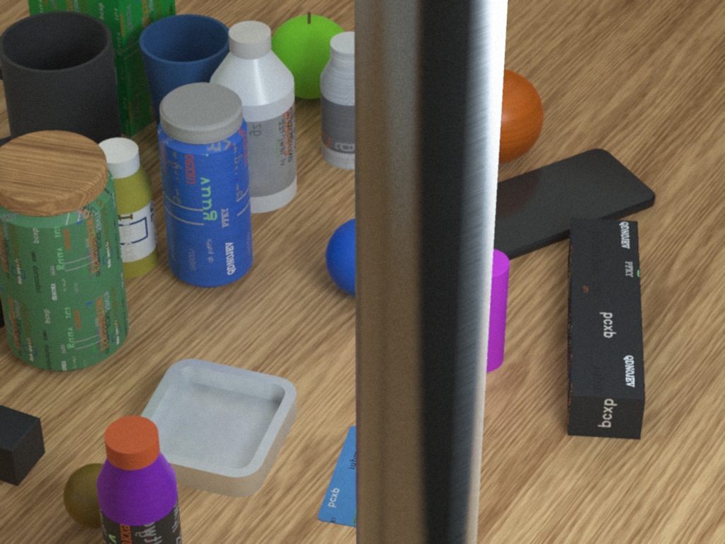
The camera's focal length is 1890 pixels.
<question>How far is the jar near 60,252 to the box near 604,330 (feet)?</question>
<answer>1.2</answer>
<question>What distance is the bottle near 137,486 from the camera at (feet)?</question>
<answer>3.5</answer>
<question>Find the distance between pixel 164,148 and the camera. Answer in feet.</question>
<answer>4.2</answer>
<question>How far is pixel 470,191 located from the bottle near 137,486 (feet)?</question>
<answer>1.7</answer>
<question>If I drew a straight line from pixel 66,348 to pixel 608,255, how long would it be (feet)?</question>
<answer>1.2</answer>
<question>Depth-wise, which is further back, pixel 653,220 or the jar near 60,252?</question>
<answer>pixel 653,220</answer>
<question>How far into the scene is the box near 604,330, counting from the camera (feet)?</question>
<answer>4.1</answer>
